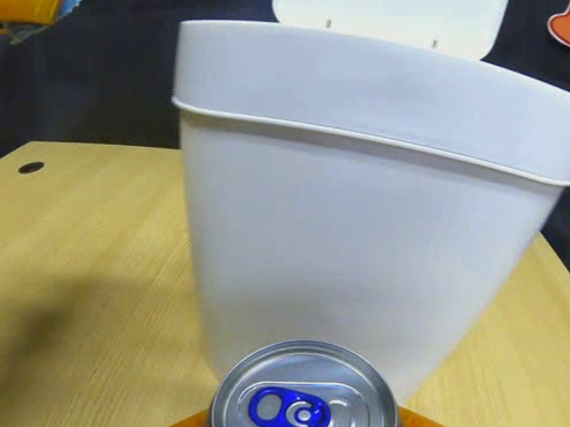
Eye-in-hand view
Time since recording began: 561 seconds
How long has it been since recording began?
It has been 561 seconds since recording began.
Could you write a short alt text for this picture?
A drink can with a blue tab is held in front of a white plastic container on a light wooden surface.
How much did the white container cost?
The photo can't tell me that.
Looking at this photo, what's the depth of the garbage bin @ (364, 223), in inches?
5.9 inches.
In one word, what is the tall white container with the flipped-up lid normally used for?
Trash
